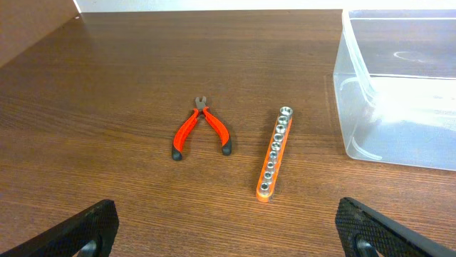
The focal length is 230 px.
Estimate depth: the pliers.
(1) 321 mm
(2) 656 mm
=> 1
gripper has to go right for the orange socket rail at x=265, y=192?
(1) No
(2) Yes
=> 2
Should the hand be moved left or right to match up with the pliers?
(1) left
(2) right
=> 1
If we only count the gripper's forward direction, how far is the orange socket rail from the fingertips?
(1) 501 mm
(2) 179 mm
(3) 300 mm
(4) 107 mm
=> 4
